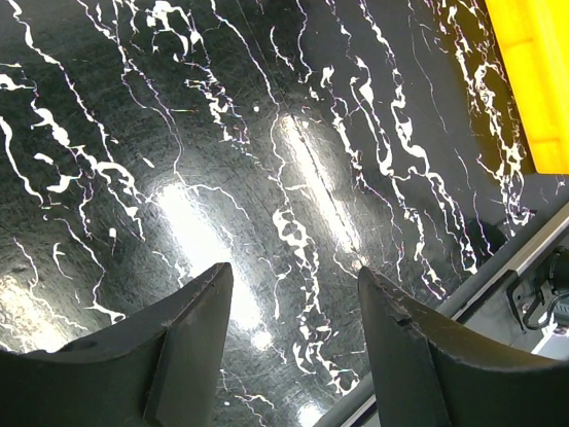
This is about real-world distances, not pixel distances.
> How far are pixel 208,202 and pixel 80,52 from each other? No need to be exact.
6 inches.
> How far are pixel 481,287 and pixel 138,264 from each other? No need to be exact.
16 inches.
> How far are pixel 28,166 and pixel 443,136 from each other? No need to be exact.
16 inches.
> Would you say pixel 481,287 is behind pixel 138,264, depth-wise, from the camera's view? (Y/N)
Y.
